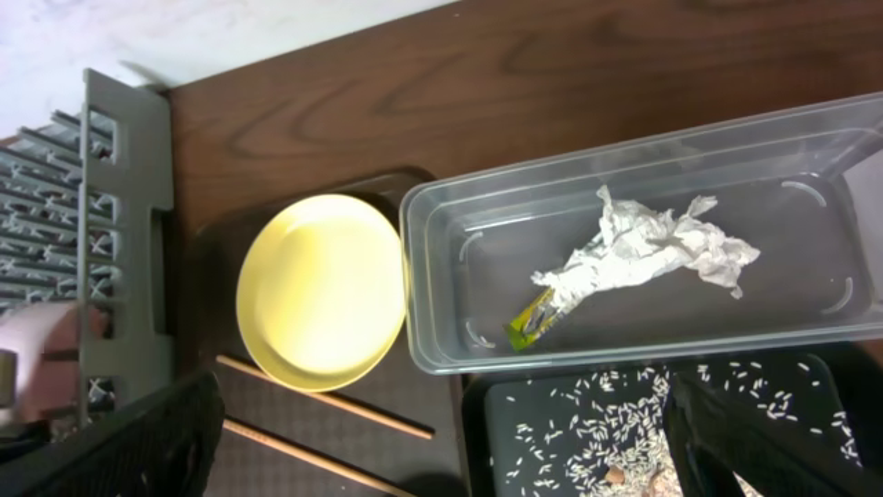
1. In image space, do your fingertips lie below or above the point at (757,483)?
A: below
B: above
B
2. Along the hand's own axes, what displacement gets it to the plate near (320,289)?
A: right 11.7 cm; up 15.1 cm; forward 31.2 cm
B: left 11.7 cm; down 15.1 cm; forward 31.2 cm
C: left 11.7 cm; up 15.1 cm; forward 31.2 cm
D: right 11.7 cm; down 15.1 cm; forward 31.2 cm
B
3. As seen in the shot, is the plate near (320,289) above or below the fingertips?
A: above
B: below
A
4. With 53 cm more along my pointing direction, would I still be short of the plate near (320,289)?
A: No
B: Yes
A
